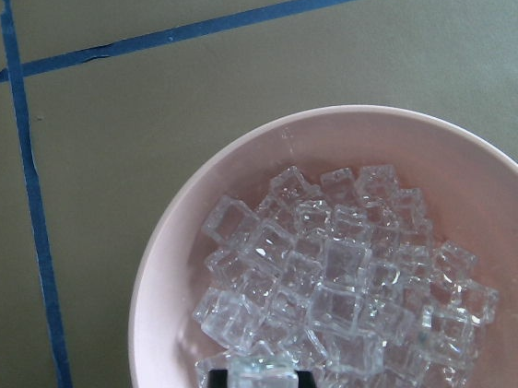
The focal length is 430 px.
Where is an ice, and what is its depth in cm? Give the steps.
Position in the image: (266, 371)
Edge pixels: (229, 372), (294, 372)
Span in pixels = 294 - 229 = 65 px
Real span ~ 2.1 cm
Distance from the camera = focal length * real span / span in pixels = 430 * 2.1 / 65 = 13.9 cm
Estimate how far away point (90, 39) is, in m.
0.307
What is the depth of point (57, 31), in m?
0.309
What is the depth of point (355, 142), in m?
0.224
